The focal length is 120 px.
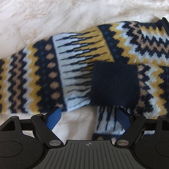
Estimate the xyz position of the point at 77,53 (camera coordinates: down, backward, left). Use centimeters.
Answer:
(-4.9, -17.8, 1.2)

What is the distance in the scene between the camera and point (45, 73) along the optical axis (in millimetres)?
175

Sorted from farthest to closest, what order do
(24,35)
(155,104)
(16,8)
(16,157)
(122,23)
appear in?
(16,8) → (24,35) → (122,23) → (155,104) → (16,157)

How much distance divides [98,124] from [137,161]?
103 mm

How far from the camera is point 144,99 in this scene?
14.1 centimetres

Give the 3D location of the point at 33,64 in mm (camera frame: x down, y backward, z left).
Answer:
(-34, -183, 88)

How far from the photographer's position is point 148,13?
0.650ft

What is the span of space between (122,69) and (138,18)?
13.7 centimetres

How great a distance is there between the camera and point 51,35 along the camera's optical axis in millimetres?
206

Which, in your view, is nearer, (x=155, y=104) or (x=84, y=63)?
(x=155, y=104)

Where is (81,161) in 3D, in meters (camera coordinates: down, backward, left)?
(0.038, -0.048, 0.002)

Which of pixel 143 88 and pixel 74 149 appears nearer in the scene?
pixel 74 149

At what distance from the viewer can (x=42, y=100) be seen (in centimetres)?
16.2

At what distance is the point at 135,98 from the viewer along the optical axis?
0.472 feet

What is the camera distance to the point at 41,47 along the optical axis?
18.8 cm

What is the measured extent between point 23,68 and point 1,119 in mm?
107

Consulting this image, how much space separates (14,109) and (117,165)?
0.18m

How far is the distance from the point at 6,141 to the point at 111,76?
5.64 inches

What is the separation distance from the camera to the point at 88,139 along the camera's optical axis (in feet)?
0.47

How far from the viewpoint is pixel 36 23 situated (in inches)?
8.98

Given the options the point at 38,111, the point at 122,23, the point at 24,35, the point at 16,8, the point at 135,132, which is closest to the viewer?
the point at 135,132

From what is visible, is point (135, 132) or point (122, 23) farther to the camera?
point (122, 23)

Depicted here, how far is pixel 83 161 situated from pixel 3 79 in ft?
0.69
